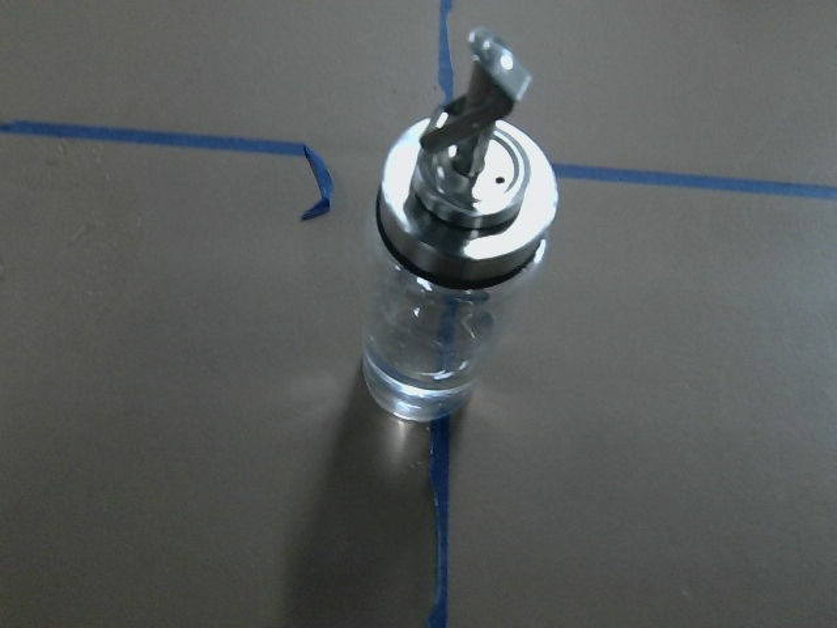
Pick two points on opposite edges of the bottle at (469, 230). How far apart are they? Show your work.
Actual size ≈ 5.3 cm
Opposite edges: (377, 204), (543, 252)
Size in the image = sqrt((543 - 377)^2 + (252 - 204)^2) = 173 px
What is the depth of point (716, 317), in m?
0.35
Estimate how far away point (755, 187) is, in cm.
39.6
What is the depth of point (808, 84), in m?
0.44
